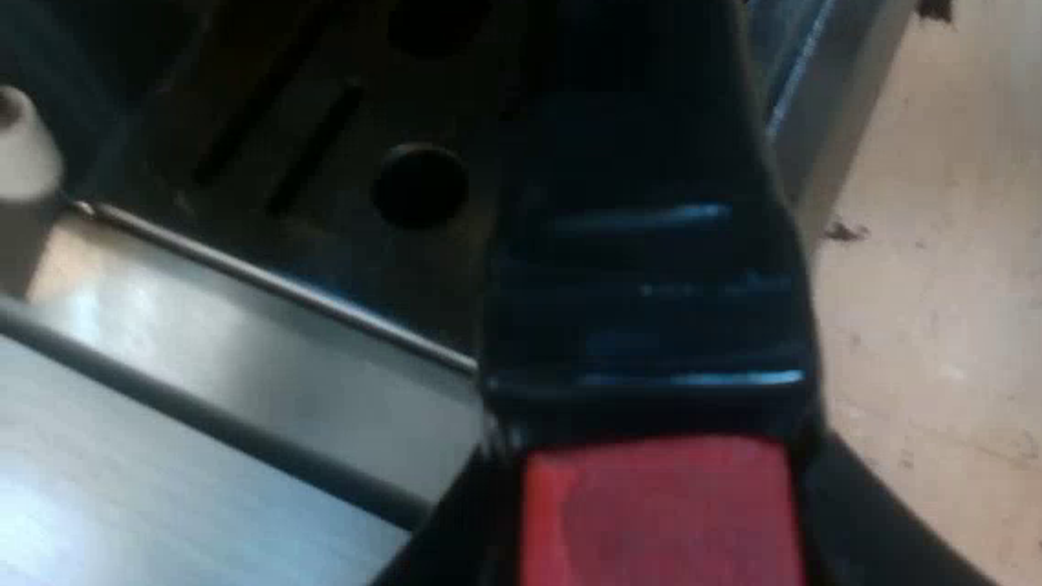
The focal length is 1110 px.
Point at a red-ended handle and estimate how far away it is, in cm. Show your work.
Position in the image: (656, 542)
Opposite edges: (522, 542), (799, 542)
Size in pixels = 799 - 522 = 277 px
True size ≈ 2.0 cm
Distance = focal length × true size / size in pixels = 1110 × 2.0 / 277 = 8.0 cm
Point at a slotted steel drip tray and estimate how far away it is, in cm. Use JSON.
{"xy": [315, 154], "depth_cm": 21.9}
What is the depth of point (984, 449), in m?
0.248
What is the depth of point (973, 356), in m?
0.260
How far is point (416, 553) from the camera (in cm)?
8.8
